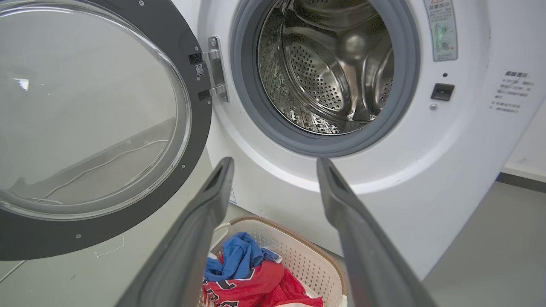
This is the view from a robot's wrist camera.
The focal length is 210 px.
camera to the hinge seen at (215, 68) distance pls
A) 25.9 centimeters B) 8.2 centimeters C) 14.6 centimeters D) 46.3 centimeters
D
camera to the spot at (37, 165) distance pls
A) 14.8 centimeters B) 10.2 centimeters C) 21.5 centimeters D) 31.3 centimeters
D
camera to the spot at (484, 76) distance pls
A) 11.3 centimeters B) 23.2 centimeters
B
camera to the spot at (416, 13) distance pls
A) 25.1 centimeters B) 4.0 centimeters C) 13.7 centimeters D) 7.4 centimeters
A
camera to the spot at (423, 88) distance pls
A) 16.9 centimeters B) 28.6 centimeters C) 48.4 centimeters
B
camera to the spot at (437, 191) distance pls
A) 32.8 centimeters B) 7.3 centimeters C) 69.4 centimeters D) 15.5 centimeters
A
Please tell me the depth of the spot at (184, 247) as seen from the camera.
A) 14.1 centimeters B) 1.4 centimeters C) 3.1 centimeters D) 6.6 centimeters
D
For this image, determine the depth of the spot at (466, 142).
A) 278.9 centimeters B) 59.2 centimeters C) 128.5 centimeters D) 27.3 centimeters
D
